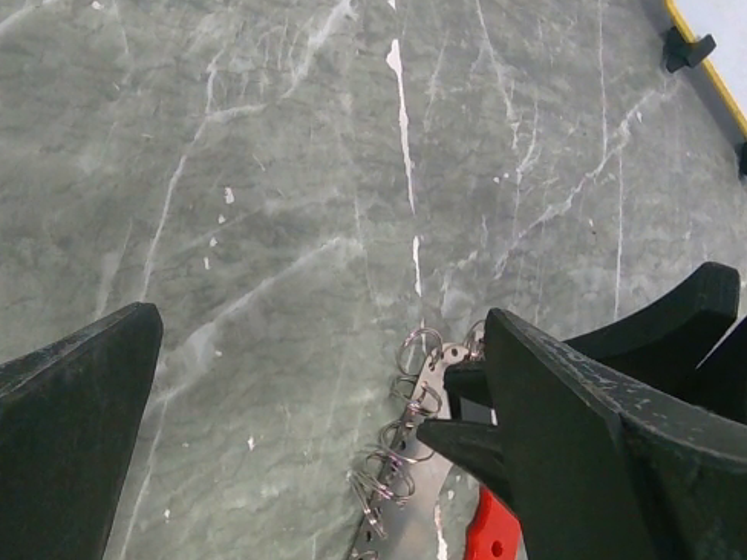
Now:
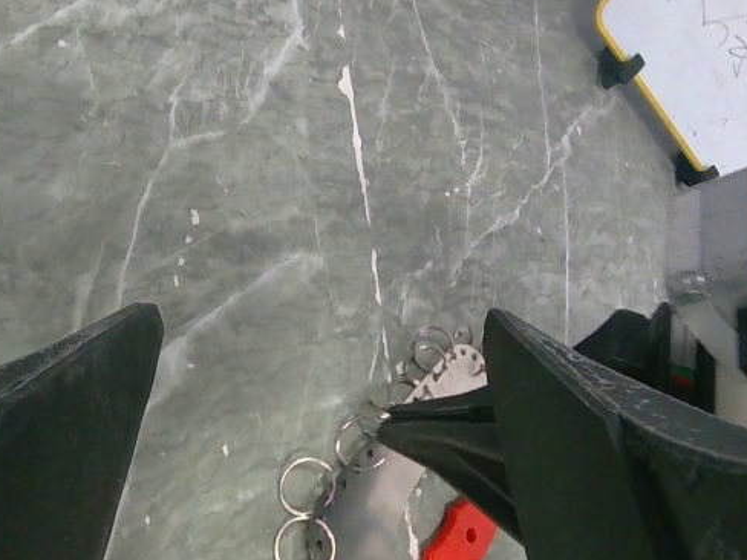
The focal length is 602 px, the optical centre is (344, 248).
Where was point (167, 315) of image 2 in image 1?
[196, 300]
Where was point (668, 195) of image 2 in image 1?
[730, 188]
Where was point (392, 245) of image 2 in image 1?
[436, 232]
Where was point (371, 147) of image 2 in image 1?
[418, 127]
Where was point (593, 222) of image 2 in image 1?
[648, 215]
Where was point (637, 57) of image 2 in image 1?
[708, 38]
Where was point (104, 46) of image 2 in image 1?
[141, 10]
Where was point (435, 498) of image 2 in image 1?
[467, 501]
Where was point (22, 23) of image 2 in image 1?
out of view
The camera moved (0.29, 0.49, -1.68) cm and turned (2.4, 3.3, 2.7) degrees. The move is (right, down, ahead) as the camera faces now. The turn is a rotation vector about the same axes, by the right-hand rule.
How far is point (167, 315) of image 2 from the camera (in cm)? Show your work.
Match in image 1: (196, 300)
Lens distortion: small
Without the rotation = (196, 300) rotated by (-2.4, -3.3, -2.7) degrees = (161, 334)
Shift in y = 334 − 315 = 19 px
Pixels from centre = 334 − 248 = 86 px
Depth = (focal length × move down − pixels from centre × move ahead) / shift = (602 × 0.49 − 86 × (-1.68)) / 19 = (294.98 − (-144.48)) / 19 = 439.46 / 19 = 23.1 cm
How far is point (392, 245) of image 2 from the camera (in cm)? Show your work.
Match in image 1: (436, 232)
Lens distortion: small
Without the rotation = (436, 232) rotated by (-2.4, -3.3, -2.7) degrees = (401, 254)
Shift in x = 401 − 392 = 9 px, too small to triangulate
Depth ≈ 33.0 cm
